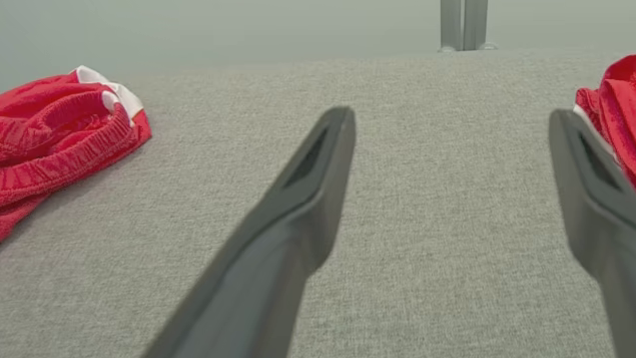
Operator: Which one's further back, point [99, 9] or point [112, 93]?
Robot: point [99, 9]
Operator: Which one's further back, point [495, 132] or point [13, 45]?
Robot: point [13, 45]
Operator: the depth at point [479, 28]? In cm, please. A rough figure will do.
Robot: 74
